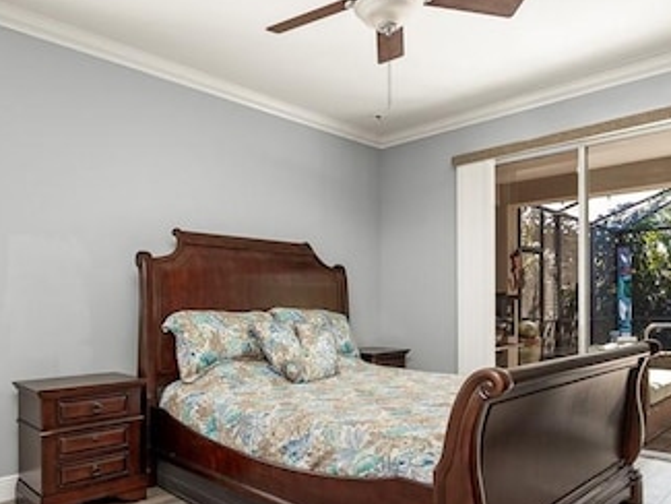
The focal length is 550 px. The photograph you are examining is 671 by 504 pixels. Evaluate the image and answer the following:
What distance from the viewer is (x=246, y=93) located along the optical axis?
14.5 ft

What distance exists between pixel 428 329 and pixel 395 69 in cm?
233

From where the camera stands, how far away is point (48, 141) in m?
3.18

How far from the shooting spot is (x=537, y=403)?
2195 mm

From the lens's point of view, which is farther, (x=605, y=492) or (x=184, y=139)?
(x=184, y=139)

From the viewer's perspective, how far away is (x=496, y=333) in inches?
195

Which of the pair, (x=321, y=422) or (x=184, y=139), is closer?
(x=321, y=422)

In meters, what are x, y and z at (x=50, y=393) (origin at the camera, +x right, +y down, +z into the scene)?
(-1.47, 0.73, 2.60)

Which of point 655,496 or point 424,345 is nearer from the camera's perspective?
point 655,496

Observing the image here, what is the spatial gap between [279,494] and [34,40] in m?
2.92

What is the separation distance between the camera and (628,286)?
5031 mm

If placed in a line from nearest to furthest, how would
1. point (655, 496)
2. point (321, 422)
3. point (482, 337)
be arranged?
point (321, 422) → point (655, 496) → point (482, 337)

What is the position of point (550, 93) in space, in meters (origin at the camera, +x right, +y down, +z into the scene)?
(1.63, -1.19, 4.65)

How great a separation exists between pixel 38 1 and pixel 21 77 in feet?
1.38

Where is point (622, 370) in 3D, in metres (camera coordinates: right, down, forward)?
(1.46, 0.63, 2.97)

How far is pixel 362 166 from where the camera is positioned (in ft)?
18.3

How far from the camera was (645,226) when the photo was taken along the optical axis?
5154 millimetres

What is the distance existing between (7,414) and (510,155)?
4225 mm

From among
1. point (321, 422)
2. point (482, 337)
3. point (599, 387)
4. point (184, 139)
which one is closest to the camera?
point (321, 422)

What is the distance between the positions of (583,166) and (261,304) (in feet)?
8.96

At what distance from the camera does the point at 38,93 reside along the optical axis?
317 cm

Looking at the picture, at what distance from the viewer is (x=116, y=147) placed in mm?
3534

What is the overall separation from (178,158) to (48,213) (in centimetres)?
106
